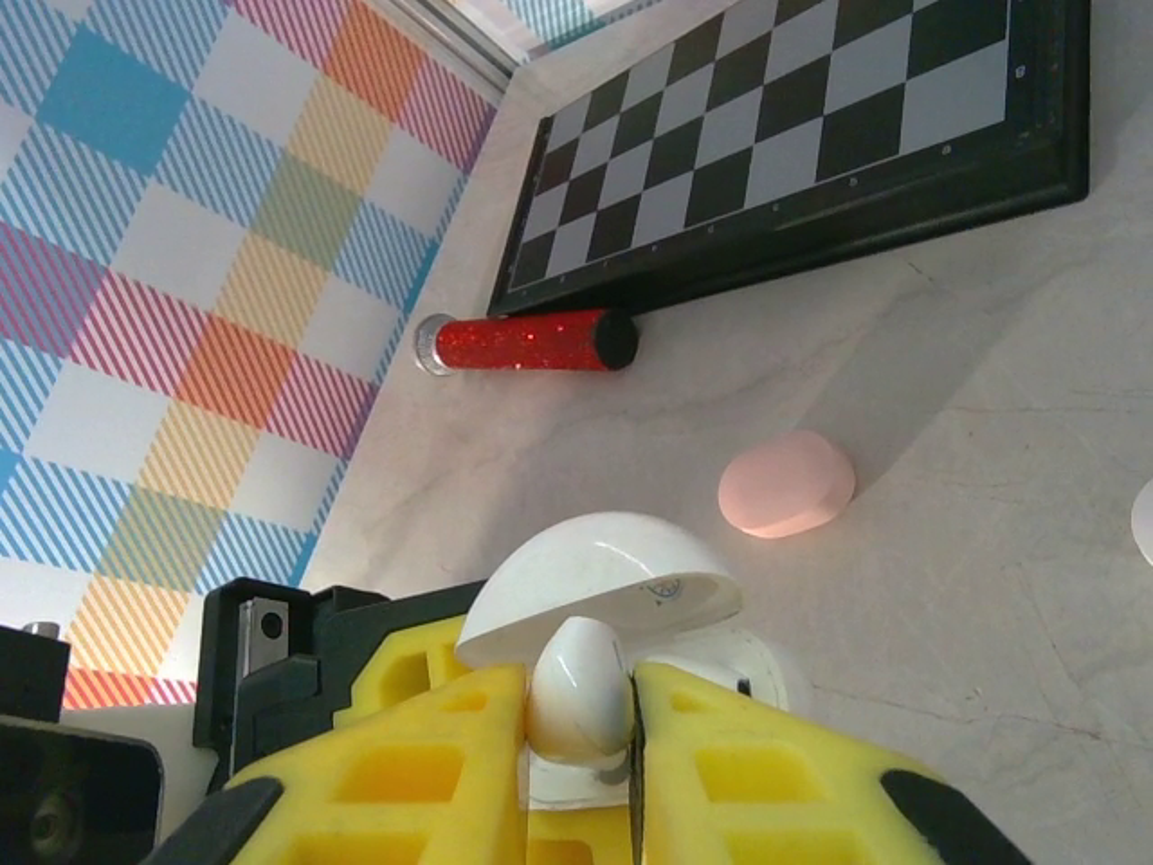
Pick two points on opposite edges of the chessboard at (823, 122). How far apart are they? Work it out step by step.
Physical size ≈ 35.7 cm
Edges: (519, 200), (1087, 55)
Size in pixels = √((1087 − 519)² + (200 − 55)²) = 586 px
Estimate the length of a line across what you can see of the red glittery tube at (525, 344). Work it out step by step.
Physical size ≈ 3.4 cm
Edges: (525, 317), (526, 368)
Size in pixels = √((526 − 525)² + (368 − 317)²) = 51 px
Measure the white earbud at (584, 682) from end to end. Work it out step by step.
Physical size ≈ 1.6 cm
Edges: (574, 765), (592, 620)
Size in pixels = √((592 − 574)² + (765 − 620)²) = 146 px
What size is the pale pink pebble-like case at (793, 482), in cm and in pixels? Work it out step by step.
Physical size ≈ 6.0 cm
Edges: (723, 514), (848, 459)
Size in pixels = √((848 − 723)² + (514 − 459)²) = 137 px
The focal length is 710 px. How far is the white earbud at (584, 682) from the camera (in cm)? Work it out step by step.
Depth = focal length × physical size / size in pixels = 710 × 1.6 / 146 = 7.8 cm
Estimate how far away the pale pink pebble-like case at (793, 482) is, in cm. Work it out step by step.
Depth = focal length × physical size / size in pixels = 710 × 6.0 / 137 = 31.1 cm
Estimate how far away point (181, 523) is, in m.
0.680
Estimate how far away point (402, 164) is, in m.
0.761
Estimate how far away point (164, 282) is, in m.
0.642
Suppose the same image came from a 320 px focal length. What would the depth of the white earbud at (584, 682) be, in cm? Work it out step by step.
Depth = focal length × physical size / size in pixels = 320 × 1.6 / 146 = 3.5 cm
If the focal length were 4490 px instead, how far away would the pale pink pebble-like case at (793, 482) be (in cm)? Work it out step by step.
Depth = focal length × physical size / size in pixels = 4490 × 6.0 / 137 = 196.6 cm
